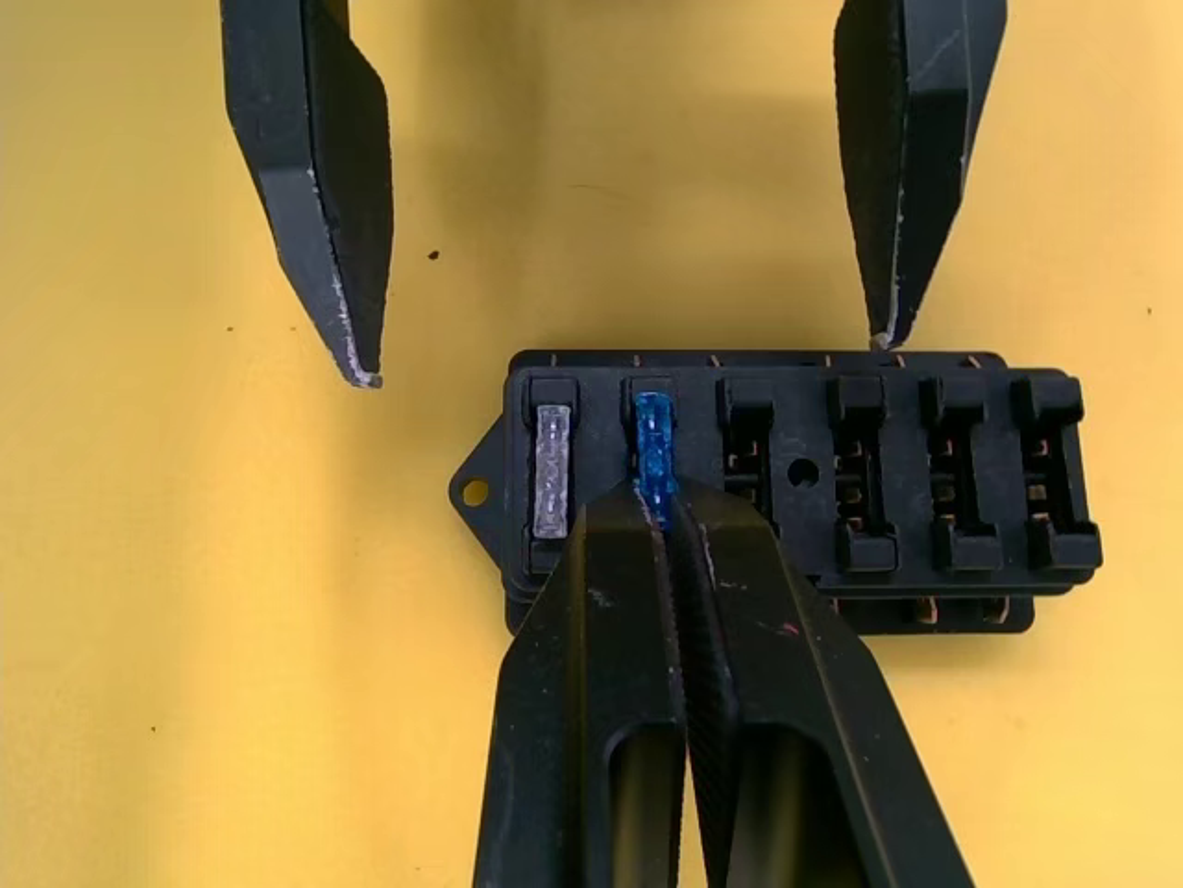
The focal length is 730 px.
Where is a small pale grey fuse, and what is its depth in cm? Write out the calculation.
Position in the image: (551, 443)
Opposite edges: (550, 539), (553, 406)
Size in pixels = √((553 − 550)² + (539 − 406)²) = 133 px
True size ≈ 1.9 cm
Depth = focal length × true size / size in pixels = 730 × 1.9 / 133 = 10.4 cm
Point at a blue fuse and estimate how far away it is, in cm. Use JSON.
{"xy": [651, 406], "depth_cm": 10.7}
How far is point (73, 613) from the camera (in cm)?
12.4
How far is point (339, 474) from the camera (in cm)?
13.0
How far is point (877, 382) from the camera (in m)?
0.112
